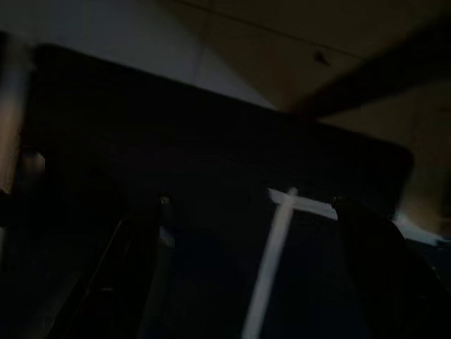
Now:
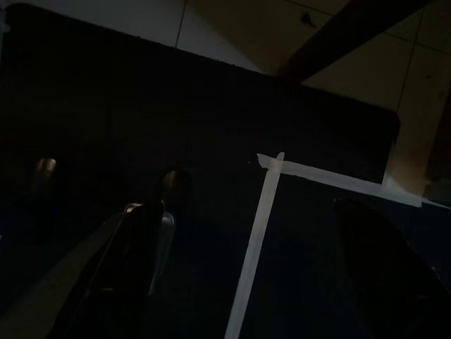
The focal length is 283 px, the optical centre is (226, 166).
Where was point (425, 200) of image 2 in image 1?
[440, 238]
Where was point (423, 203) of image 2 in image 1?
[438, 242]
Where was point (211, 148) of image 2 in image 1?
[226, 185]
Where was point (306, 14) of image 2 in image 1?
[319, 53]
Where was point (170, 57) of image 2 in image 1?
[187, 95]
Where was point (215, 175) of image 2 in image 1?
[229, 211]
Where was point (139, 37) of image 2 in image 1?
[156, 74]
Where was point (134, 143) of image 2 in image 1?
[150, 178]
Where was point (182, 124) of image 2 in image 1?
[197, 161]
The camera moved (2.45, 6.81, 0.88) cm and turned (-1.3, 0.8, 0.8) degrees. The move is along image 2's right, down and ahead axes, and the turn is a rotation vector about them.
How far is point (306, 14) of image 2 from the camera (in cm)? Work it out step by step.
Same point in image 1: (319, 53)
Lens distortion: small
With the camera's turn undone = (319, 53) rotated by (1.3, -0.8, -0.8) degrees = (314, 45)
Shift in y = 45 - 14 = 31 px
Pixels from centre = 45 - 166 = -121 px
Depth = (focal length · move down - pixels from centre · move ahead) / shift = (283 · 6.81 - (-121) · 0.88) / 31 = (1927.23 - (-106.48)) / 31 = 2033.71 / 31 = 65.6 cm
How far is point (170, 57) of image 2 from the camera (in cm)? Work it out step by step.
Same point in image 1: (187, 95)
Lens distortion: small
With the camera's turn undone = (187, 95) rotated by (1.3, -0.8, -0.8) degrees = (182, 89)
Shift in y = 89 - 57 = 32 px
Pixels from centre = 89 - 166 = -77 px
Depth = (focal length · move down - pixels from centre · move ahead) / shift = (283 · 6.81 - (-77) · 0.88) / 32 = (1927.23 - (-67.76)) / 32 = 1994.99 / 32 = 62.3 cm
